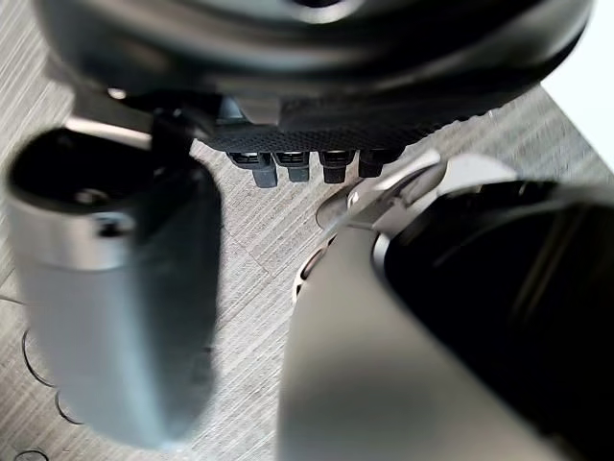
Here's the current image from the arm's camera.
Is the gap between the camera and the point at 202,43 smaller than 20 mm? nope
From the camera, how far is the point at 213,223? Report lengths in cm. 5.3
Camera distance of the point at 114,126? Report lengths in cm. 4.5
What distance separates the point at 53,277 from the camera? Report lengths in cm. 4.1
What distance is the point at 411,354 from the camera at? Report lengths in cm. 6.5
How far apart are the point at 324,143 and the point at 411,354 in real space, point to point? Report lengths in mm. 56
